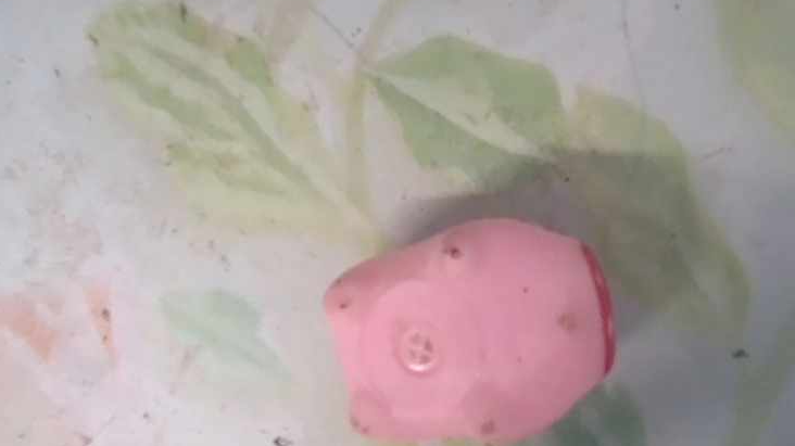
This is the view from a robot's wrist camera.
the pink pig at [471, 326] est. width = 2.9cm.
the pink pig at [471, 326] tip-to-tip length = 4.1cm.
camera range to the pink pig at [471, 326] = 10.3cm.
